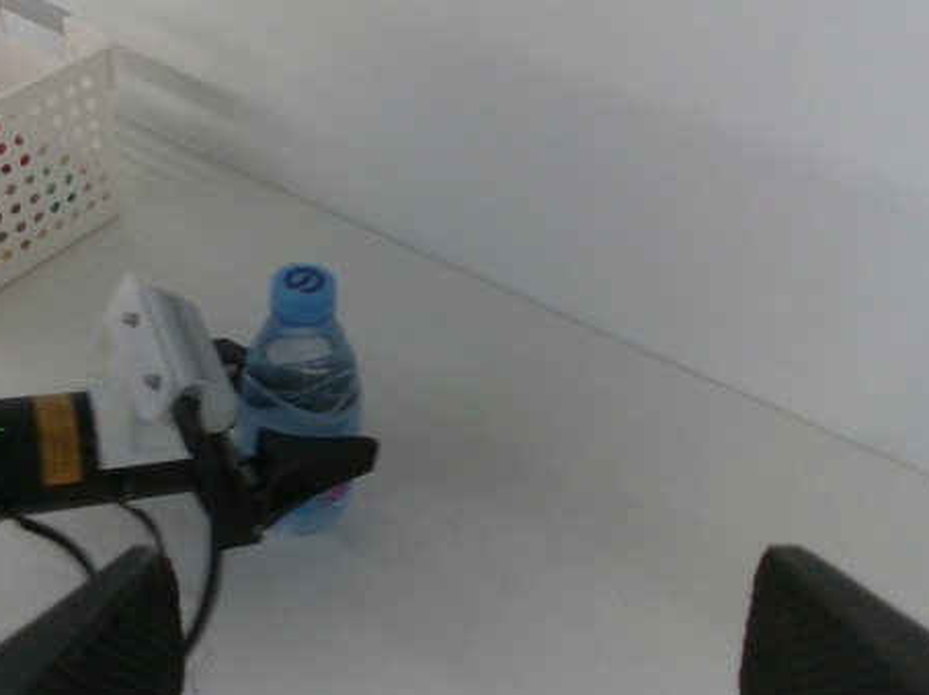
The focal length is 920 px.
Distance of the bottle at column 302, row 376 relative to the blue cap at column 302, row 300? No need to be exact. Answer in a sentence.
The straight-line distance between the blue cap at column 302, row 300 and the bottle at column 302, row 376 is 4 cm.

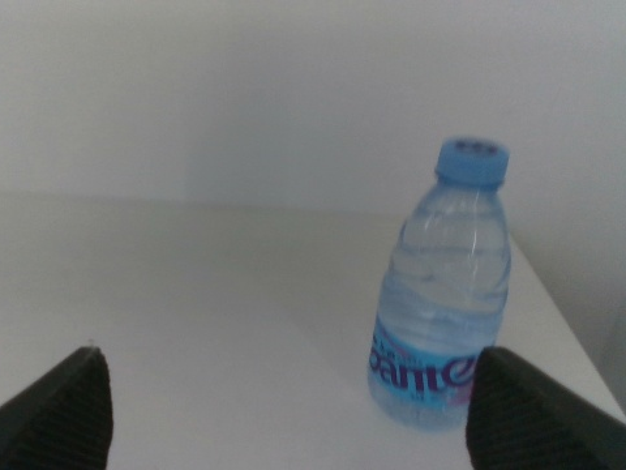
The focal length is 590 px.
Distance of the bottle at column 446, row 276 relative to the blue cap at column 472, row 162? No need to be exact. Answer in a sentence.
The straight-line distance between the blue cap at column 472, row 162 and the bottle at column 446, row 276 is 6 cm.

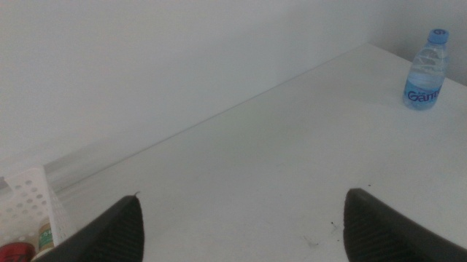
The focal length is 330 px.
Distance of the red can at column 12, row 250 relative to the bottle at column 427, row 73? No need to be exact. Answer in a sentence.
The straight-line distance between the bottle at column 427, row 73 and the red can at column 12, row 250 is 77 cm.

